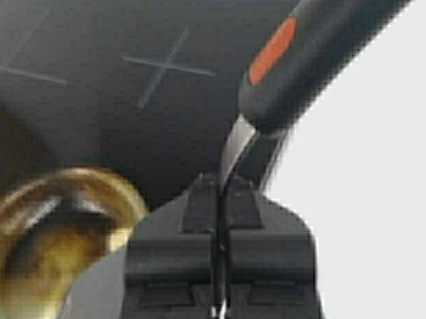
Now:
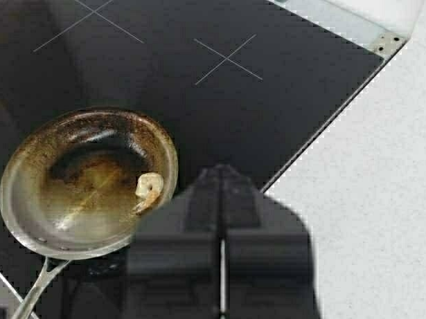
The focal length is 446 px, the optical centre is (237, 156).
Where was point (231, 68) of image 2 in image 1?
[176, 73]
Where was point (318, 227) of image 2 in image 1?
[340, 224]
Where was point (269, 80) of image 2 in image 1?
[222, 72]
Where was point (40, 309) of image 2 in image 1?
out of view
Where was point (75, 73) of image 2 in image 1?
[1, 143]
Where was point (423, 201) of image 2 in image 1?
out of view
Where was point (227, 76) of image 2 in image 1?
[173, 84]
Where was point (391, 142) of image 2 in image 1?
[385, 92]
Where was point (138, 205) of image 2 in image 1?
hidden
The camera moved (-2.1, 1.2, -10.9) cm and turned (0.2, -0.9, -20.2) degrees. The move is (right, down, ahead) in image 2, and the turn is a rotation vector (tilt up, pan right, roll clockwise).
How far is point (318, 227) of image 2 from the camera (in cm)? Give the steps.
Match in image 1: (340, 224)
Lens distortion: small
Without the rotation = (340, 224) rotated by (-0.2, 0.9, 20.2) degrees = (317, 259)
Disparity in y = 259 − 227 = 32 px
Pixels from centre = 259 − 156 = 103 px
Depth = (focal length × move down − pixels from centre × move ahead) ÷ disparity = (446 × 1.2 − 103 × (-10.9)) ÷ 32 = (535.2 − (-1122.7)) ÷ 32 = 1657.9 ÷ 32 = 51.8 cm
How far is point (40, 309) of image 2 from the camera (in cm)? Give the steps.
Match in image 1: out of view, so can't triangulate
Estimated depth ≈ 46.0 cm
